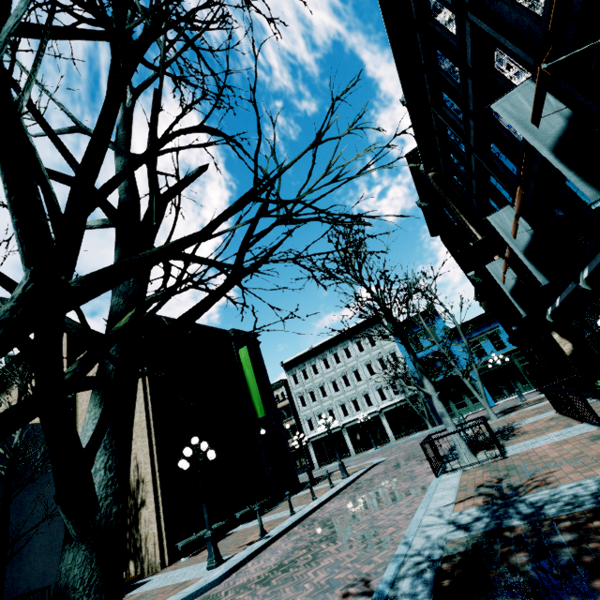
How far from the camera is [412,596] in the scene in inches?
147

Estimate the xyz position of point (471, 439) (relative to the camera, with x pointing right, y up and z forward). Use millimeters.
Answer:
(7962, -6479, 13961)

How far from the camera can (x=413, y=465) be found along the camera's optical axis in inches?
547

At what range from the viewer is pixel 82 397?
17.5m

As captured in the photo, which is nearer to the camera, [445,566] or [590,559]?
[590,559]

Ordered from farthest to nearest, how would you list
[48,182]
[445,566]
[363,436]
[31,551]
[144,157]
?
[363,436], [31,551], [445,566], [144,157], [48,182]

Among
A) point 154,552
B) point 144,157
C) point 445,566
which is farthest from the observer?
point 154,552

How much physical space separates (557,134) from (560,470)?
6.54m

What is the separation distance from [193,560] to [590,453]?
42.7 feet

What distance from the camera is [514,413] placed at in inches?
664

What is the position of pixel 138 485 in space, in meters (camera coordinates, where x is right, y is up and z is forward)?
(-7.29, -8.34, 13.52)

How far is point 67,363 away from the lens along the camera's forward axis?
18469mm

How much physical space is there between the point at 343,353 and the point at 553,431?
1126 inches

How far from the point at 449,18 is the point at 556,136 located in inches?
212

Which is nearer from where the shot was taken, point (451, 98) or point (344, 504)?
point (451, 98)

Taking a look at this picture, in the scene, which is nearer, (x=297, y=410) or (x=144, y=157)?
(x=144, y=157)

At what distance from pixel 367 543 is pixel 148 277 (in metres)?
7.84

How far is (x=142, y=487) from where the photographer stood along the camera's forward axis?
13375mm

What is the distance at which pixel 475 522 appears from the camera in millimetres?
5121

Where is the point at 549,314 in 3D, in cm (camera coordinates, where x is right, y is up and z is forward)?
(1049, -61, 1260)

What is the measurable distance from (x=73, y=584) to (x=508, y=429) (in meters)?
15.9

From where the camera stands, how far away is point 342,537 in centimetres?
758

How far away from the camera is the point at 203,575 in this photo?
849 cm
